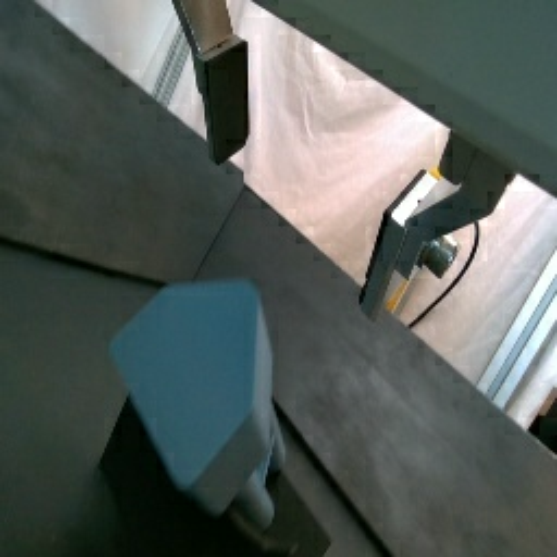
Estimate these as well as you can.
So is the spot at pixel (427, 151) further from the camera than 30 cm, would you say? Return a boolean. true
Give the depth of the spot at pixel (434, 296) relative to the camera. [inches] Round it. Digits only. 22
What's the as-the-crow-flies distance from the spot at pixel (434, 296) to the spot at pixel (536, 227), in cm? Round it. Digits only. 16
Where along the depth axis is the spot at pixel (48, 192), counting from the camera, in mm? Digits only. 354
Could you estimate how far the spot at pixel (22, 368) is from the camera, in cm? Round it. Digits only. 23
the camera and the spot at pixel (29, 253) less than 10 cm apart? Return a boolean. false
